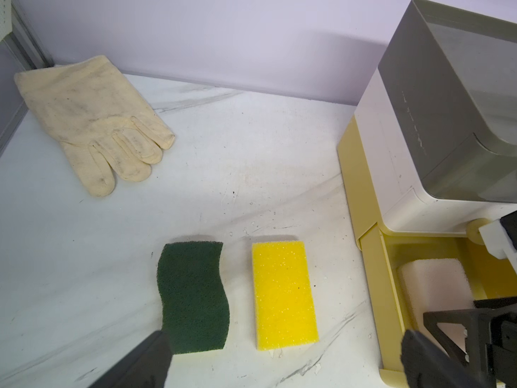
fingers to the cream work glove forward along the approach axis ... 31.0 centimetres
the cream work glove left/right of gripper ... left
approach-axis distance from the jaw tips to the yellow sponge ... 14.7 centimetres
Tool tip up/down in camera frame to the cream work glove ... up
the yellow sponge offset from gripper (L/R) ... 0.5 centimetres to the left
